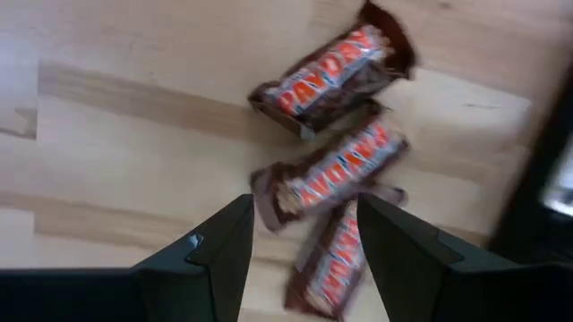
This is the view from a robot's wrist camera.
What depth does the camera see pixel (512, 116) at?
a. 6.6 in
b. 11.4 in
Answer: a. 6.6 in
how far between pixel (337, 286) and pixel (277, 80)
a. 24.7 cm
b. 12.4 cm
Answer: b. 12.4 cm
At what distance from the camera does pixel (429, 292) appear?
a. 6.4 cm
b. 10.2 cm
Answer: a. 6.4 cm
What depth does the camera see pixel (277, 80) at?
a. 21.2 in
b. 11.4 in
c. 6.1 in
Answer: c. 6.1 in
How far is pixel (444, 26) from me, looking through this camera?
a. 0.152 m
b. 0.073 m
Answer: a. 0.152 m
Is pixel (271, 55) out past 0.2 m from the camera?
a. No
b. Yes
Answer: a. No
